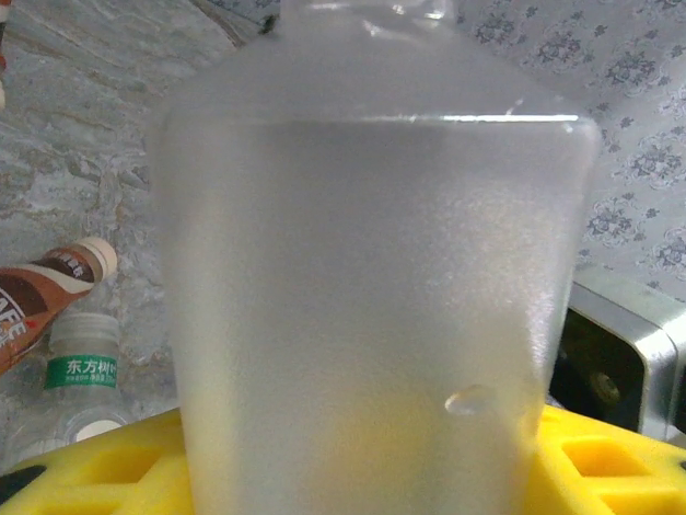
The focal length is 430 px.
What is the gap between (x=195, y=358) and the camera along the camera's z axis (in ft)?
0.179

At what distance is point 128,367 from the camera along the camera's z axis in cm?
33.8

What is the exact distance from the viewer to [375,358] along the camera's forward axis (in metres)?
0.052

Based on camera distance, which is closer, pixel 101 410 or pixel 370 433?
pixel 370 433

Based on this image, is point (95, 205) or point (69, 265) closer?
point (69, 265)

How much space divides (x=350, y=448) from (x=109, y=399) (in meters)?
0.271

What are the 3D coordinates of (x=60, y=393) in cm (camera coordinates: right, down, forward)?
(-17.1, 8.3, 26.0)

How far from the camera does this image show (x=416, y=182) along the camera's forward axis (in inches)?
1.86

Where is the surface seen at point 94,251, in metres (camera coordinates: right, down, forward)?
(-0.175, -0.004, 0.304)

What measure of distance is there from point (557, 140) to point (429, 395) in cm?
3.4

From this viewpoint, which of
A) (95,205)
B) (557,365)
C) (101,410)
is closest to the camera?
(557,365)

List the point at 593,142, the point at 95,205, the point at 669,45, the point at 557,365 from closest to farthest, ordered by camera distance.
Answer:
the point at 593,142 → the point at 557,365 → the point at 95,205 → the point at 669,45

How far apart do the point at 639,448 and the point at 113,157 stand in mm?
408

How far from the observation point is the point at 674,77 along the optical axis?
1.591 feet

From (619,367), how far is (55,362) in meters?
0.304

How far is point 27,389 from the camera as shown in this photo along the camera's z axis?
278mm

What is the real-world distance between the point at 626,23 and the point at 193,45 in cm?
50.7

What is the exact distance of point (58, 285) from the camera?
268mm

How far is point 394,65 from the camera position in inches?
2.13

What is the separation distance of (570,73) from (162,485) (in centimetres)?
62.6

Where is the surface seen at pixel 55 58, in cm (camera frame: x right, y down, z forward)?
(-23.3, -16.1, 34.8)

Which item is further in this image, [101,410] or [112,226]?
[112,226]

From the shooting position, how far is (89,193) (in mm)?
344
